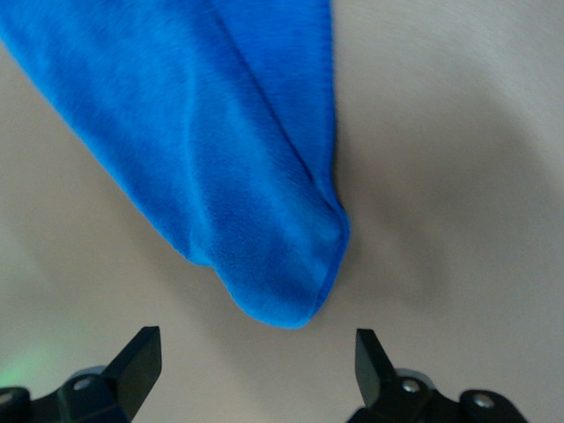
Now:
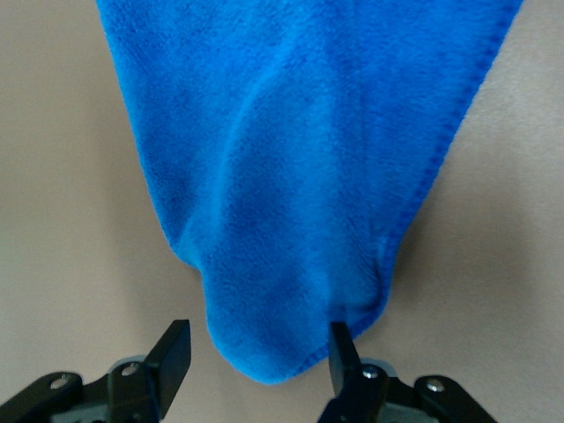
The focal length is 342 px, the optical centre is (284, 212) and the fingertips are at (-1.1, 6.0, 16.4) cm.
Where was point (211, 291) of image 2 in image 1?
[223, 274]
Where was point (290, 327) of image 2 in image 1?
[296, 277]
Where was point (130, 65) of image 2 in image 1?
[99, 142]
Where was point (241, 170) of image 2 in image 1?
[204, 180]
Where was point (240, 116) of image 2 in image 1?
[186, 142]
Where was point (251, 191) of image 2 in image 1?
[218, 191]
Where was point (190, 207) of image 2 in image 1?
[187, 223]
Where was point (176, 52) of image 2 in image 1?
[125, 117]
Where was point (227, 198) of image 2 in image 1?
[204, 204]
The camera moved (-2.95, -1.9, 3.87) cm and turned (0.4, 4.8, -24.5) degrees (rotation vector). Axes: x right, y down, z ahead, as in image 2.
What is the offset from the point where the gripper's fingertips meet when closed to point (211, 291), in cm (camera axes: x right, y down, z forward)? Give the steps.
Match in image 1: (223, 274)
Lens distortion: small
Corrected for the turn = (223, 274) rotated by (-0.4, -4.8, 24.5) degrees = (172, 240)
Parallax in y = 240 − 291 = -51 px
Pixels from centre = 240 − 212 = 28 px
Depth = (focal length × move down − pixels from centre × move ahead) ÷ parallax = (342 × (-1.9) − 28 × 3.87) ÷ (-51) = (-649.8 − 108.36) ÷ (-51) = -758.16 ÷ (-51) = 14.9 cm
Right of the camera = (x − centre x) × depth ÷ focal length = (211 − 284) × 14.9 ÷ 342 = -3.2 cm
Down from the camera = (y − centre y) × depth ÷ focal length = (291 − 212) × 14.9 ÷ 342 = 3.4 cm
From the fingertips = (right, down, depth) − fingertips = (-3.2, 3.4, 14.9) − (-1.1, 6.0, 16.4) = (-2.1, -2.6, -1.5) cm
Between the fingers? no
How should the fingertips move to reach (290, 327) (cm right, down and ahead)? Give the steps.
Match in image 1: (296, 277)
Lens distortion: small
Corrected for the turn = (296, 277) rotated by (-0.4, -4.8, 24.5) degrees = (239, 273)
Parallax in y = 273 − 327 = -54 px
Pixels from centre = 273 − 212 = 61 px
Depth = (focal length × move down − pixels from centre × move ahead) ÷ parallax = (342 × (-1.9) − 61 × 3.87) ÷ (-54) = (-649.8 − 236.07) ÷ (-54) = -885.87 ÷ (-54) = 16.4 cm
Right of the camera = (x − centre x) × depth ÷ focal length = (290 − 284) × 16.4 ÷ 342 = 0.3 cm
Down from the camera = (y − centre y) × depth ÷ focal length = (327 − 212) × 16.4 ÷ 342 = 5.5 cm
From the fingertips = (right, down, depth) − fingertips = (0.3, 5.5, 16.4) − (-1.1, 6.0, 16.4) = (1.4, -0.5, 0.0) cm
Between the fingers? yes
